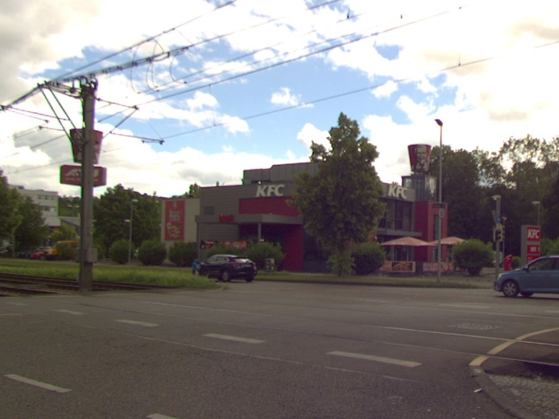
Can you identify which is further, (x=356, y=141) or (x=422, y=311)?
(x=356, y=141)

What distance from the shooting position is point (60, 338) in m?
10.8

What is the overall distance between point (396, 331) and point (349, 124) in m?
25.4

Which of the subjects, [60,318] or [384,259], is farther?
[384,259]

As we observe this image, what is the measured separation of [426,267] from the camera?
1781 inches

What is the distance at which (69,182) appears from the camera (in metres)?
70.1

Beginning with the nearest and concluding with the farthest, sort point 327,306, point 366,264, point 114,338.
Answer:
point 114,338 < point 327,306 < point 366,264

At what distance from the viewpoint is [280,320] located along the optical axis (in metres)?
12.3

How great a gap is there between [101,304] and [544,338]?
12.7 m

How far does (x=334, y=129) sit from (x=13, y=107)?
16238 mm

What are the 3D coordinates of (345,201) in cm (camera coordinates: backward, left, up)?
(-3349, -380, 45)

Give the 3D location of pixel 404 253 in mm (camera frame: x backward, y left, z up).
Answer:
(-56229, -12253, -4146)

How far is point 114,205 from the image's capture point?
72183mm

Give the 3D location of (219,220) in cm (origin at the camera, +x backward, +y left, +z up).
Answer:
(-5158, 492, -98)

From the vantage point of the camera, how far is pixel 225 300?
60.7 feet

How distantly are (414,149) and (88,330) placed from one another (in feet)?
161

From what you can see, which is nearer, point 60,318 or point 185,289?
point 60,318

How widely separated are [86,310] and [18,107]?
12142 millimetres

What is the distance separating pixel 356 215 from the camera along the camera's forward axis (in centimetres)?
3381

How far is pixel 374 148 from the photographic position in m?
35.0

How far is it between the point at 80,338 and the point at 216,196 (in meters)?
49.3

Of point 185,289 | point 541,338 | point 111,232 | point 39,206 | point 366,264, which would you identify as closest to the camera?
point 541,338

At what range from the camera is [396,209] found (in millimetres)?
53343
